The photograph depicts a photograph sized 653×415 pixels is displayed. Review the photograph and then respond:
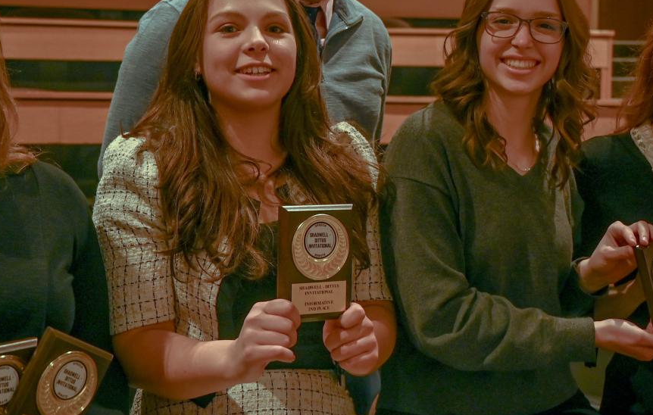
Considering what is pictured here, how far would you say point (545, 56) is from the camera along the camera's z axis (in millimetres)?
1657

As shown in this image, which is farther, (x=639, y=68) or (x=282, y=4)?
(x=639, y=68)

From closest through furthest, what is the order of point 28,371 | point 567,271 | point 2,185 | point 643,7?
point 28,371, point 2,185, point 567,271, point 643,7

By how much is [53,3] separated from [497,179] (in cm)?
466

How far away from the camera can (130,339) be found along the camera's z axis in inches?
55.9

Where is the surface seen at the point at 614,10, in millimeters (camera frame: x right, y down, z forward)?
(3313, -2269, 10398)

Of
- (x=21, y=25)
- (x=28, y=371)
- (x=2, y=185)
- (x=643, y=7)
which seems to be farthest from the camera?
(x=643, y=7)

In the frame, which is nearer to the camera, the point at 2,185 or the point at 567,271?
the point at 2,185

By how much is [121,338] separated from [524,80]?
2.78 feet

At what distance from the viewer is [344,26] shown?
87.5 inches

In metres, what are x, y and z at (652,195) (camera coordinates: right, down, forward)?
(0.64, -0.02, 1.78)

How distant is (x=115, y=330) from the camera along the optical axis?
4.66 ft

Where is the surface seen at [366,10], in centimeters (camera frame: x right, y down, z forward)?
(10, -51, 235)

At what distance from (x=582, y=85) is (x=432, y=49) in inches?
107

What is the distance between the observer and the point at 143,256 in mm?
1428

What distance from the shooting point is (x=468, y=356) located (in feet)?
5.02

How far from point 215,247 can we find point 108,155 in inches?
10.7

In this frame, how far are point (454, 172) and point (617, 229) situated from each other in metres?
0.31

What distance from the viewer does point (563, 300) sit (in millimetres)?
1748

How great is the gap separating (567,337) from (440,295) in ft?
0.75

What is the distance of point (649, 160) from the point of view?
1.81 meters

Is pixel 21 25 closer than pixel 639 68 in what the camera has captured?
No

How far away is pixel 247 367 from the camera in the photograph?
1.29 m
